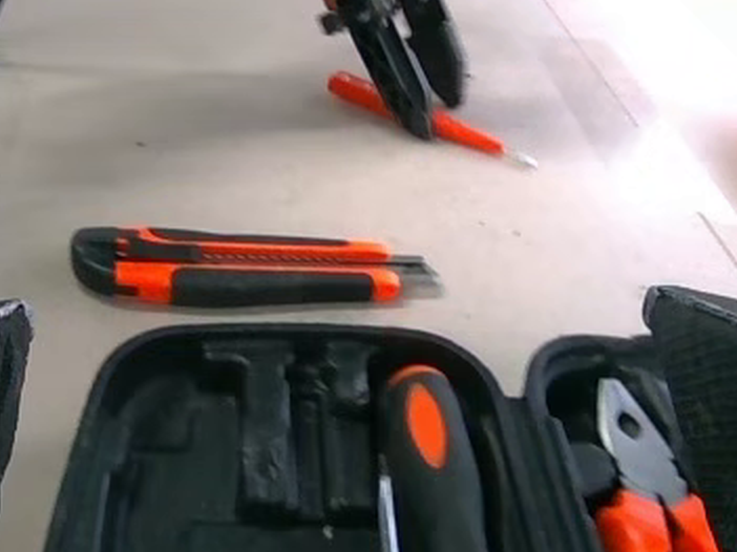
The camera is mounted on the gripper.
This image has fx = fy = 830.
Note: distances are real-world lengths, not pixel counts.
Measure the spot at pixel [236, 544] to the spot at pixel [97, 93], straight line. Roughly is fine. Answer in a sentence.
The vector from the spot at pixel [236, 544] to the spot at pixel [97, 93] has a length of 11 inches.
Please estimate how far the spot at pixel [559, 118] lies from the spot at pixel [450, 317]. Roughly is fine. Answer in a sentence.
The segment joining the spot at pixel [559, 118] and the spot at pixel [450, 317] has a length of 7 inches.
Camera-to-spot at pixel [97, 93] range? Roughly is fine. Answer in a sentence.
As far as I can tell, the spot at pixel [97, 93] is 18 inches from the camera.
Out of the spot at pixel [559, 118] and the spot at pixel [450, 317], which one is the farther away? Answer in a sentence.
Of the spot at pixel [559, 118] and the spot at pixel [450, 317], the camera is farther from the spot at pixel [559, 118].
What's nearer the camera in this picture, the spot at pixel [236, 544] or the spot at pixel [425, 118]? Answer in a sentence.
In the comparison between the spot at pixel [236, 544] and the spot at pixel [425, 118], the closer to the camera is the spot at pixel [236, 544].
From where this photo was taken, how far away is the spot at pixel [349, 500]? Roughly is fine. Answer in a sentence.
Measured from the camera, the spot at pixel [349, 500] is 10 inches away.
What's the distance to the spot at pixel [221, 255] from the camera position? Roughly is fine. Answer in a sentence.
Relative to the camera, the spot at pixel [221, 255] sits at a depth of 14 inches.
